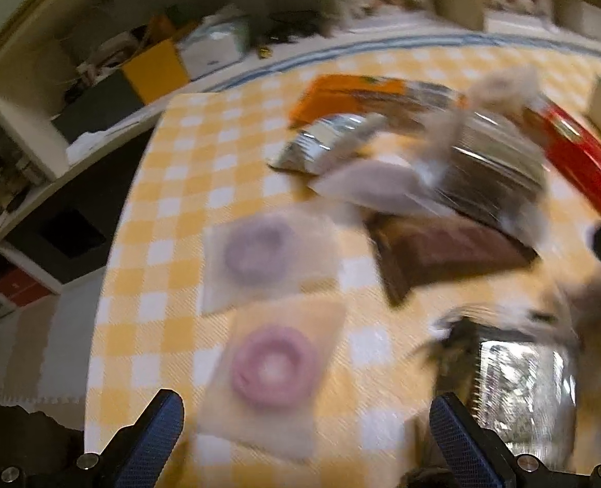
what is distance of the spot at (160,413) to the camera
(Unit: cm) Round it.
about 8 cm
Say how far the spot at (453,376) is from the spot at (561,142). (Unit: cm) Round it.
about 18 cm
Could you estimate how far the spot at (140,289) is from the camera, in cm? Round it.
about 17 cm
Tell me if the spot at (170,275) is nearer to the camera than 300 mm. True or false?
true
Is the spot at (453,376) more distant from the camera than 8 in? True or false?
false
